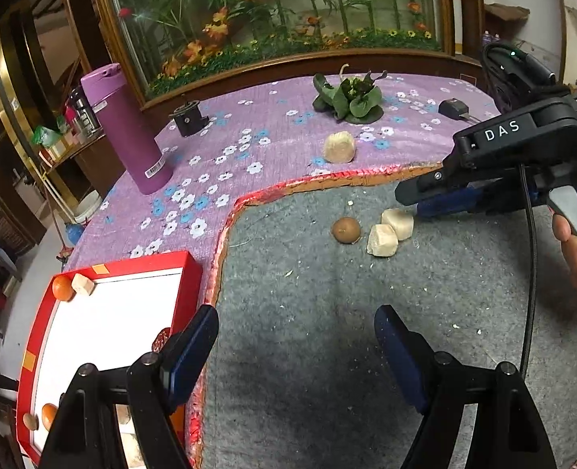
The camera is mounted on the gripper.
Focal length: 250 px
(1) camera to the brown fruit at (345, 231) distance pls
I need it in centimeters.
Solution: 19.3 cm
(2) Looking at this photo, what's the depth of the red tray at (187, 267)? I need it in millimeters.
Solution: 193 mm
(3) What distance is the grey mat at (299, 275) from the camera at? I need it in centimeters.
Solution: 19.1 cm
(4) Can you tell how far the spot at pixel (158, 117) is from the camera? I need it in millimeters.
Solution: 1183 mm
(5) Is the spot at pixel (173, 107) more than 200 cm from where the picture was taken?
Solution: No
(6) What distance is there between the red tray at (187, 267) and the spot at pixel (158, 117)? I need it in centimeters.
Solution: 139.0 cm
